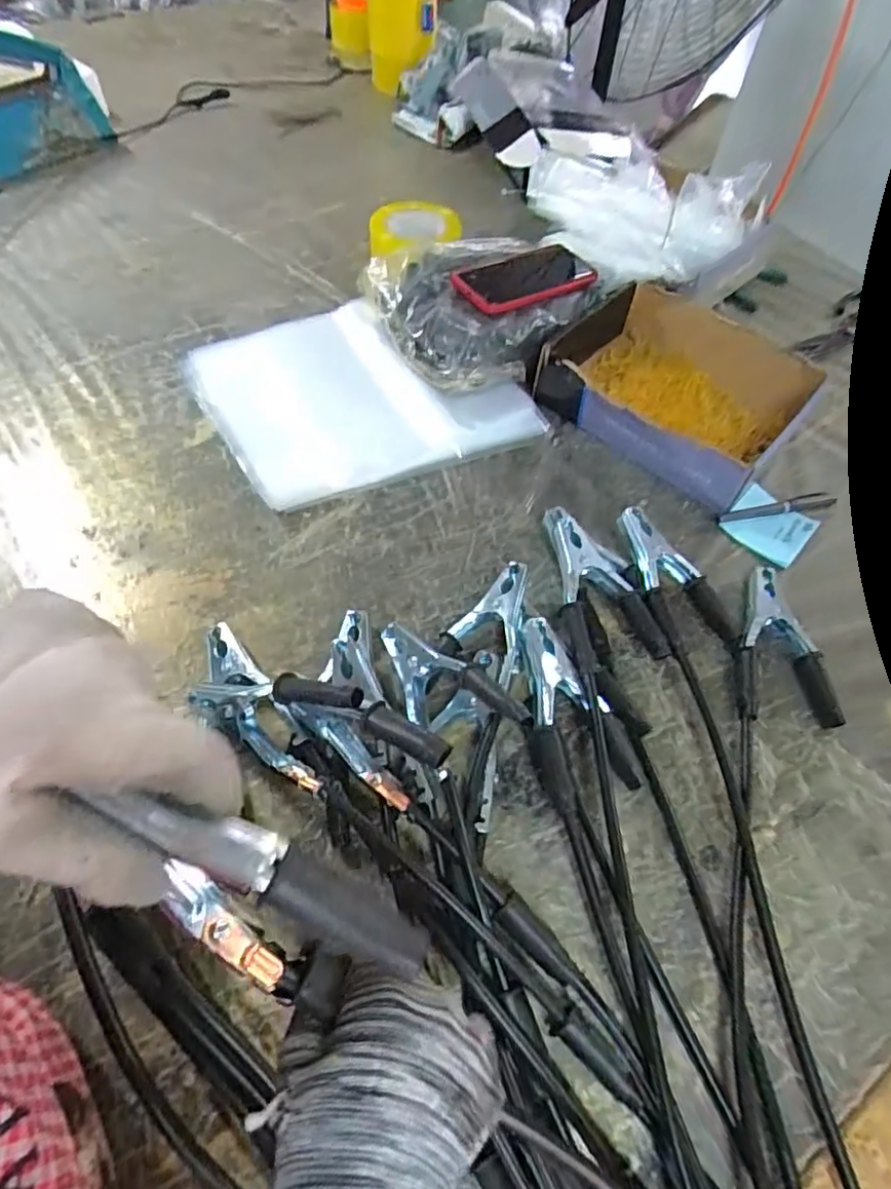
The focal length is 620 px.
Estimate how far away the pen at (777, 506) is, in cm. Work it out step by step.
Edge pixels: (724, 514), (836, 500)
True span across the line of sight ~ 11.4 cm
Apparent span = sqrt((836 - 724)**2 + (514 - 500)**2) = 113 px
Depth = focal length * true span / apparent span = 620 * 11.4 / 113 = 62.5 cm
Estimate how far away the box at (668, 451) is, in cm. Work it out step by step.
Edge pixels: (570, 326), (773, 453)
True span across the line of sight ~ 26.0 cm
Apparent span = sqrt((773 - 570)**2 + (453 - 326)**2) = 239 px
Depth = focal length * true span / apparent span = 620 * 26.0 / 239 = 67.4 cm
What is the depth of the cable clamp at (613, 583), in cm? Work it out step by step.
Edge pixels: (548, 510), (666, 658)
True span across the line of sight ~ 16.7 cm
Apparent span = sqrt((666 - 548)**2 + (658 - 510)**2) = 189 px
Depth = focal length * true span / apparent span = 620 * 16.7 / 189 = 54.8 cm
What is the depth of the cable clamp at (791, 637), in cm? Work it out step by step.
Edge pixels: (760, 564), (823, 728)
True span across the line of sight ~ 15.3 cm
Apparent span = sqrt((823 - 760)**2 + (728 - 564)**2) = 176 px
Depth = focal length * true span / apparent span = 620 * 15.3 / 176 = 53.9 cm
